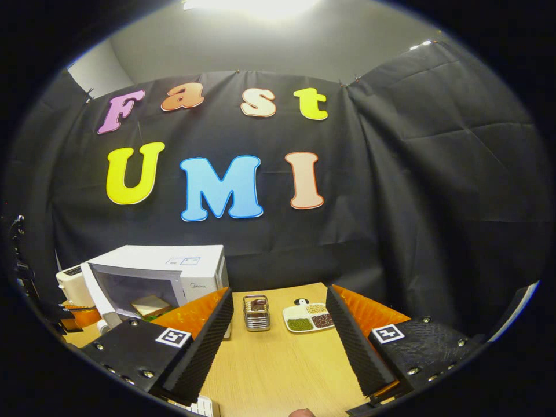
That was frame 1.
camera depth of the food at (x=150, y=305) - 0.378 m
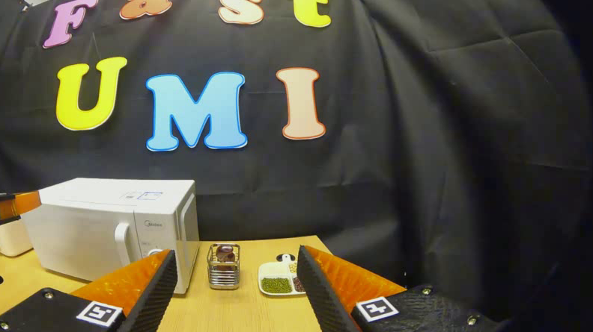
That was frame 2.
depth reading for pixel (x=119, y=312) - 0.055 m
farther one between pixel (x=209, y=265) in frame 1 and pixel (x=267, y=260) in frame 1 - Pixel (x=267, y=260) in frame 1
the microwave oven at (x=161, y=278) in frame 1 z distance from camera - 0.360 m
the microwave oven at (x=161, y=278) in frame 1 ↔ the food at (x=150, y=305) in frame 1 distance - 0.155 m
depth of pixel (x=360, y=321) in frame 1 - 0.082 m
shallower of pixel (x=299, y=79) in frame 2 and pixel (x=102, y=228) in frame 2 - Pixel (x=102, y=228) in frame 2
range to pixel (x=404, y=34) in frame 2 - 0.727 m
